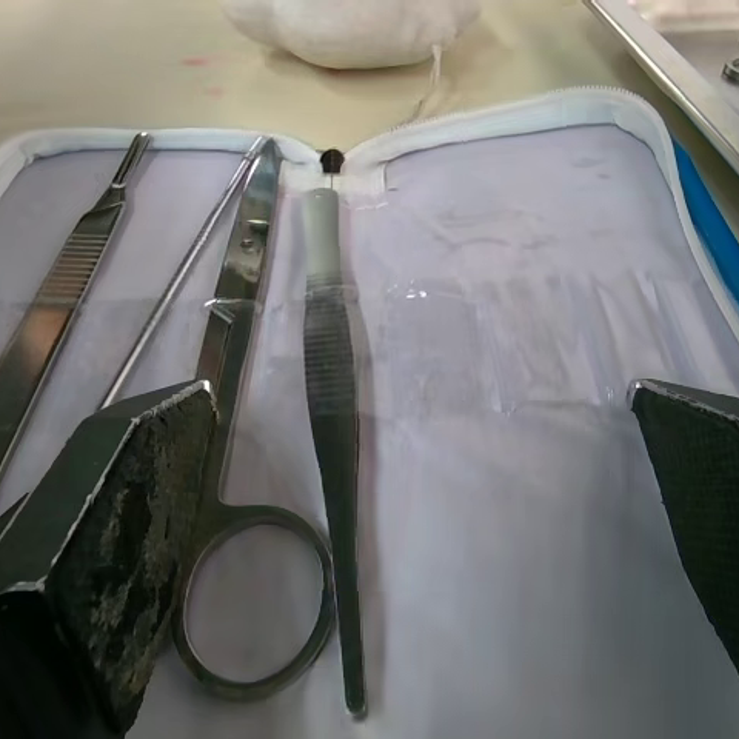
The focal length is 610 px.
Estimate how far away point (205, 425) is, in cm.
9.7
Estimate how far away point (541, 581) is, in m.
0.09
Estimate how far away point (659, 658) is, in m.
0.08
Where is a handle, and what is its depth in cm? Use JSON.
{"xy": [239, 516], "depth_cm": 9.5}
